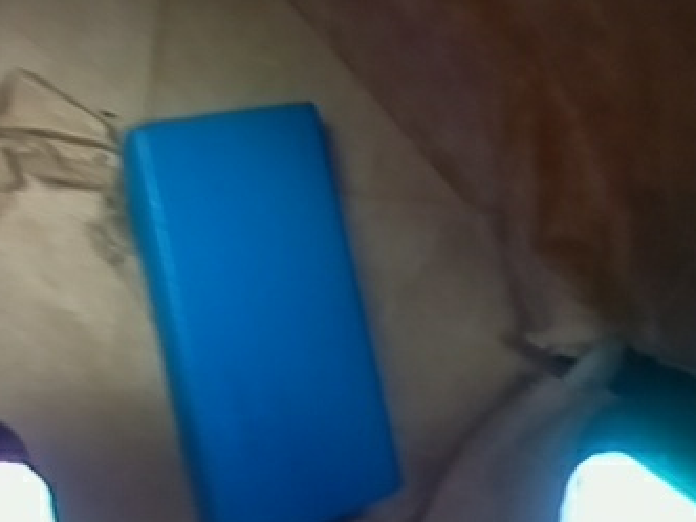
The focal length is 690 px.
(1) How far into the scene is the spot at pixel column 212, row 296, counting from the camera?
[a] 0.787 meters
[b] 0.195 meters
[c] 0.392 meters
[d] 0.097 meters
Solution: [d] 0.097 meters
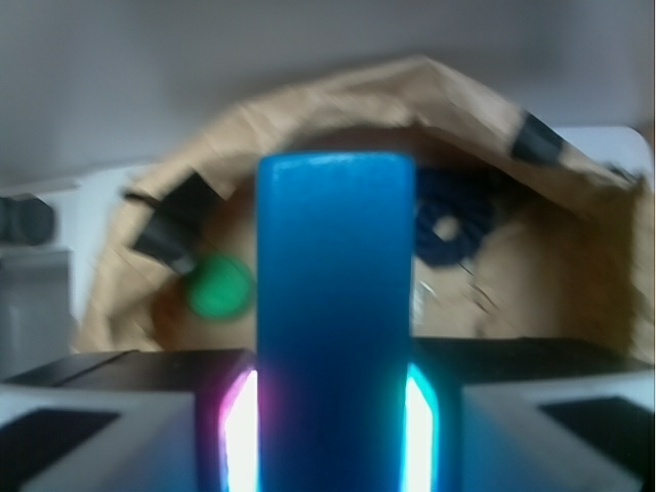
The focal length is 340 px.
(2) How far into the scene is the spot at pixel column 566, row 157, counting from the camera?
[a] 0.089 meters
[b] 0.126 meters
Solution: [b] 0.126 meters
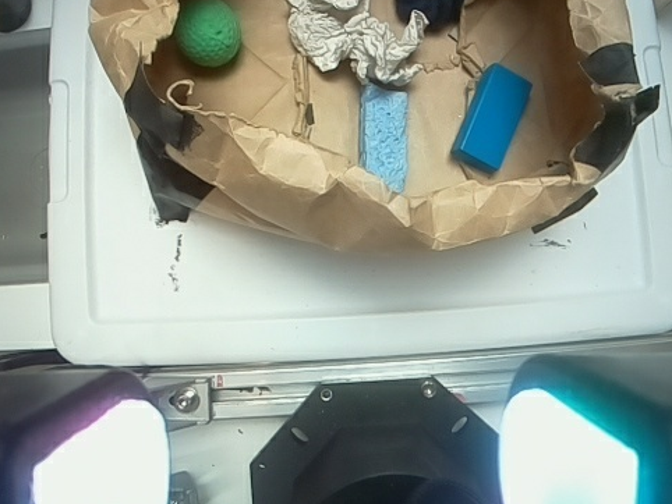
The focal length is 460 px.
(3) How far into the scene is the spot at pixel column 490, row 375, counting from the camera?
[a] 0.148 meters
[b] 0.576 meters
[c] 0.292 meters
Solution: [c] 0.292 meters
